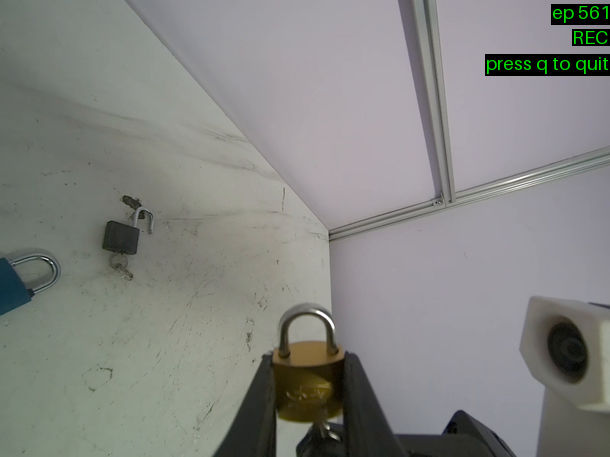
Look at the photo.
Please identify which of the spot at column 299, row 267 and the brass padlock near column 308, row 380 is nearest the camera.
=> the brass padlock near column 308, row 380
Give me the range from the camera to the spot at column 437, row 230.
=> ~760 millimetres
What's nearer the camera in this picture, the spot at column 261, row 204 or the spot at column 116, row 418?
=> the spot at column 116, row 418
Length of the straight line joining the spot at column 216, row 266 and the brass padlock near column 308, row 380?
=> ~355 millimetres
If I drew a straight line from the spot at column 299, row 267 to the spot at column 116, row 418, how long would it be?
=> ~432 millimetres
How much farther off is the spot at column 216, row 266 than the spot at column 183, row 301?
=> ~63 millimetres
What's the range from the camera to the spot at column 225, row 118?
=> ~522 millimetres
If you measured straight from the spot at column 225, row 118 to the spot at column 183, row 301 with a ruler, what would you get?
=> ~347 millimetres
